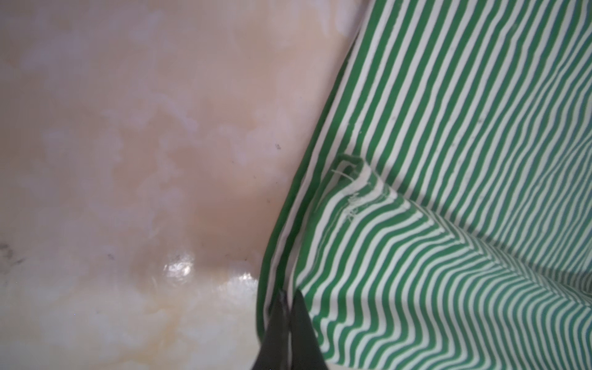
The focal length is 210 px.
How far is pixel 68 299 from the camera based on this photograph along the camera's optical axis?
0.094 meters

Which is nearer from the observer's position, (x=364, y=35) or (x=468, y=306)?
(x=364, y=35)

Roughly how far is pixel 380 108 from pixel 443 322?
138 mm

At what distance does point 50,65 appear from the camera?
7.8 centimetres

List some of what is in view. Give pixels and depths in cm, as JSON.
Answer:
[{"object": "green-edged cloth", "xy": [449, 192], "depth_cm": 12.4}]

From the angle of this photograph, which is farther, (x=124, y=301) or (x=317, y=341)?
(x=124, y=301)

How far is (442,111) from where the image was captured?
4.49 inches

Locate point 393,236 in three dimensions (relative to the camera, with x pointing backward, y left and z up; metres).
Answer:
(-0.114, -0.057, -0.027)

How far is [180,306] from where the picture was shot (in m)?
0.106

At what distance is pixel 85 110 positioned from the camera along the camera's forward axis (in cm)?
8.3

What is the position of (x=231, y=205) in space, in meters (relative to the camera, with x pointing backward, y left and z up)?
(-0.103, 0.029, -0.010)

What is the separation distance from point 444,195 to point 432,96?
0.178 ft

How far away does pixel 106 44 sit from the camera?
81mm

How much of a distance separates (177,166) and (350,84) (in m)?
0.089

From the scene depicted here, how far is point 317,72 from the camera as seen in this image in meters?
0.101

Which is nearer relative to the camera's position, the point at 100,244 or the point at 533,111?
the point at 100,244

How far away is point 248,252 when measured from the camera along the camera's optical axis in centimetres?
10.9

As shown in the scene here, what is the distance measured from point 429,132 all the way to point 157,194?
14.2cm
